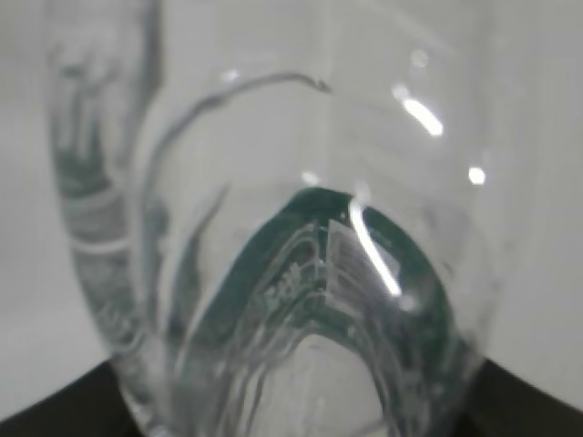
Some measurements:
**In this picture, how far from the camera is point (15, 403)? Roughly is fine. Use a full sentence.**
The distance between the lens and point (15, 403) is 0.24 meters.

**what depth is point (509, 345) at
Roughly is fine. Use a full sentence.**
Point (509, 345) is at a depth of 0.37 meters.

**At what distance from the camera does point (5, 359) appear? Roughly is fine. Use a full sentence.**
From the lens, point (5, 359) is about 0.23 meters away.

